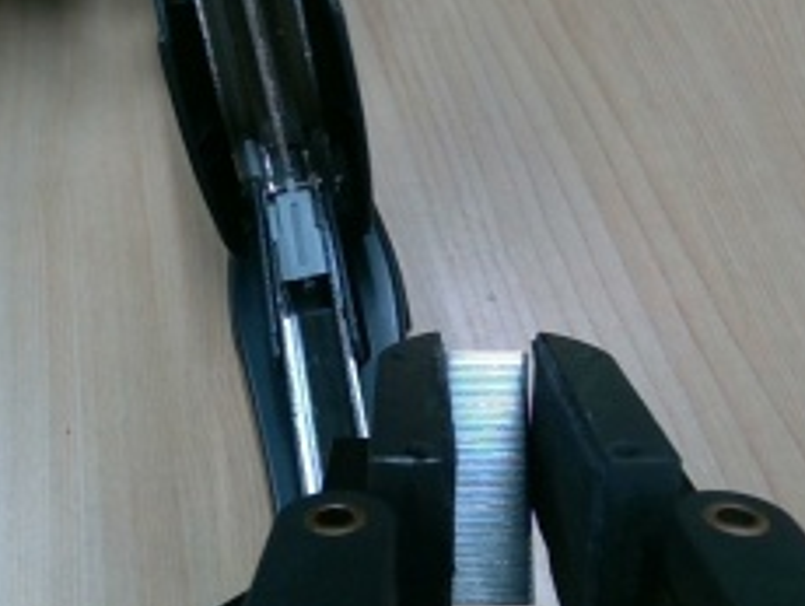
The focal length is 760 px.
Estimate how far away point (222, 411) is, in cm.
22.9
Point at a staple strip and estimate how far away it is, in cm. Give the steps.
Pixel: (488, 471)
Endpoints: (486, 351), (491, 603)
Apparent size = √((491 - 486)² + (603 - 351)²) = 252 px
Actual size ≈ 3.4 cm
Depth = focal length × actual size / apparent size = 760 × 3.4 / 252 = 10.3 cm
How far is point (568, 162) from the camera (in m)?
0.268
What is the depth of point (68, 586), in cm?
20.7
